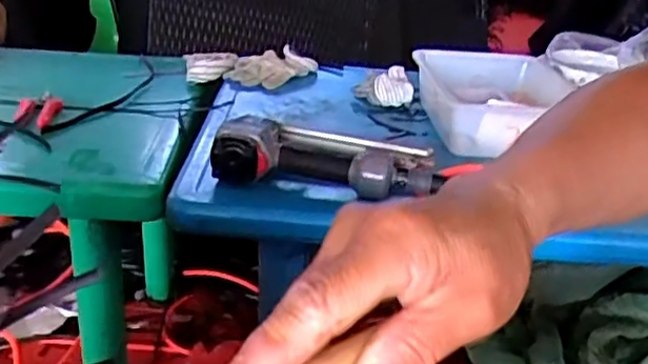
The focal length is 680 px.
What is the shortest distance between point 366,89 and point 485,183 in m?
0.79

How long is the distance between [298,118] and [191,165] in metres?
0.24

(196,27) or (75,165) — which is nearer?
(75,165)

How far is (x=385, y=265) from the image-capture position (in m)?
0.22

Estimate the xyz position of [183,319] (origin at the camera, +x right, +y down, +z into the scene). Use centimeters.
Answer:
(-27.9, 27.3, 135.7)

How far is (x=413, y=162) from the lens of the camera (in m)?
0.82

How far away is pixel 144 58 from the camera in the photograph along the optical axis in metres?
1.26

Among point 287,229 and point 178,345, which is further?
point 178,345

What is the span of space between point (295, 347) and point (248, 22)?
1665 mm

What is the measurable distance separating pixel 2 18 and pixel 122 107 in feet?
3.98

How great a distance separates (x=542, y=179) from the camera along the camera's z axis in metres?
0.29

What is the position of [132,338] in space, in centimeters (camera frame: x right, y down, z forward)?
(-36.7, 29.9, 130.5)

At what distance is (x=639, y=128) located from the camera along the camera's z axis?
0.34 meters

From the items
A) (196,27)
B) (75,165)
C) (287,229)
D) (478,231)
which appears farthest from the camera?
(196,27)

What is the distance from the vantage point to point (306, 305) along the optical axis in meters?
0.21

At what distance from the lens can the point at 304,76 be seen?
3.863ft

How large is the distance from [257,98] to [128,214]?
1.157 ft

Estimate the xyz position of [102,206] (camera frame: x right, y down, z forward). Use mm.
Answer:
(-250, 28, 770)

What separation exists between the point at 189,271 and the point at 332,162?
2.469 ft

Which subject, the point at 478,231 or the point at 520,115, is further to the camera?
the point at 520,115

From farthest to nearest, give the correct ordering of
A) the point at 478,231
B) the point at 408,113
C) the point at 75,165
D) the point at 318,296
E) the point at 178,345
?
1. the point at 178,345
2. the point at 408,113
3. the point at 75,165
4. the point at 478,231
5. the point at 318,296

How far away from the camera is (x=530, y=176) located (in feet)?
0.95

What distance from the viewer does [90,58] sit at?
1.28 m
